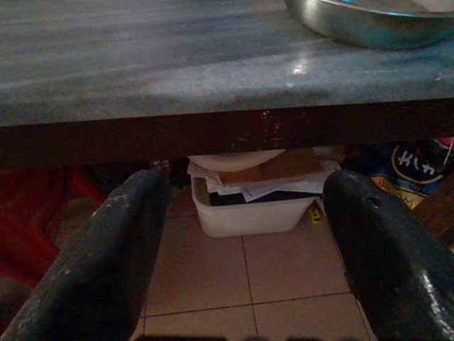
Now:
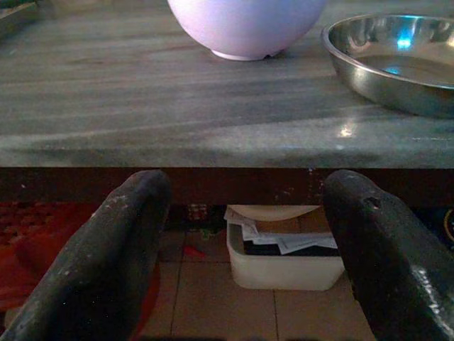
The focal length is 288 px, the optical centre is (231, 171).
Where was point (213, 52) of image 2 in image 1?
out of view
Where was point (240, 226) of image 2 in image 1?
[204, 179]
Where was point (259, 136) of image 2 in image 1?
[205, 78]
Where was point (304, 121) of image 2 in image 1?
[253, 59]
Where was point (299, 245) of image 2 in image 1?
[263, 192]
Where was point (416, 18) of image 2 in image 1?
out of view
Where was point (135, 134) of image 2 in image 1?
[64, 83]
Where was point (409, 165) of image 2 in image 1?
[358, 99]
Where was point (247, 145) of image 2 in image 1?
[193, 88]
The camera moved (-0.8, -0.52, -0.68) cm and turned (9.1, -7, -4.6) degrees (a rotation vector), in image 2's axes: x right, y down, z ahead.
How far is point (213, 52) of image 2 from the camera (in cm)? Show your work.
In image 1: out of view, so can't triangulate
Depth by eye ≈ 25.6 cm
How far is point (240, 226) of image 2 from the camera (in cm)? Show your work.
In image 1: (204, 179)
Lens distortion: small
With the camera's turn undone = (204, 179) rotated by (-9.1, 7, 4.6) degrees = (237, 224)
Shift in x = 237 − 240 = -3 px, too small to triangulate
Depth by eye ≈ 68.8 cm
